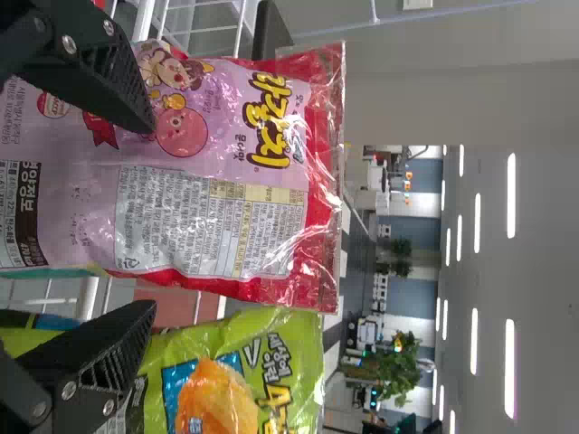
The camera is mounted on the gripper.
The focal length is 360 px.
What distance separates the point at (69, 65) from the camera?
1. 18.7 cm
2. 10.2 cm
2.
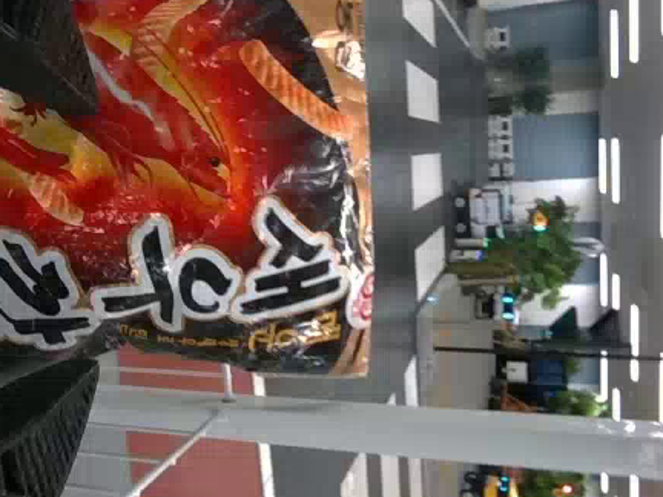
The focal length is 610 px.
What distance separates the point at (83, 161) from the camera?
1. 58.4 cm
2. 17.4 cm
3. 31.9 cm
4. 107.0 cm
2.
